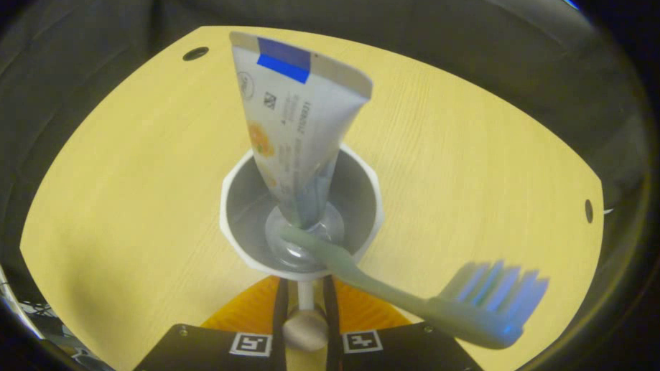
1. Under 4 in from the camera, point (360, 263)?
no
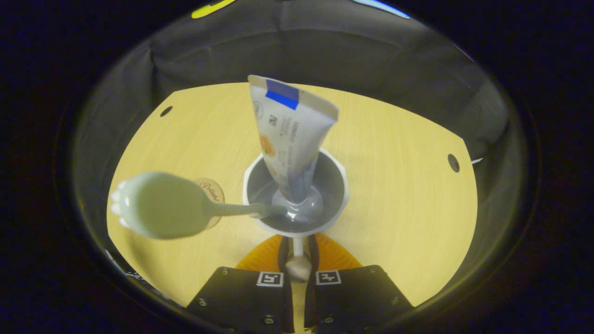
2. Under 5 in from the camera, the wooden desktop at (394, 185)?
no
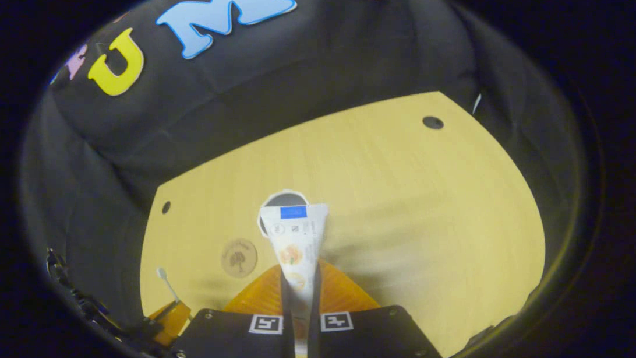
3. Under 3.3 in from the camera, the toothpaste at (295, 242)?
no
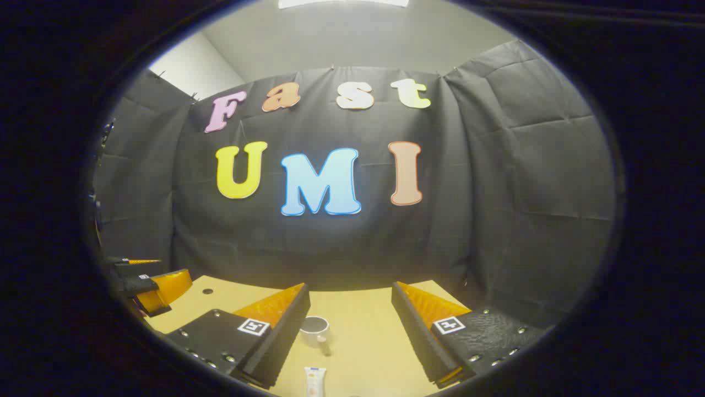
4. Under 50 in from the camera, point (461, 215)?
yes
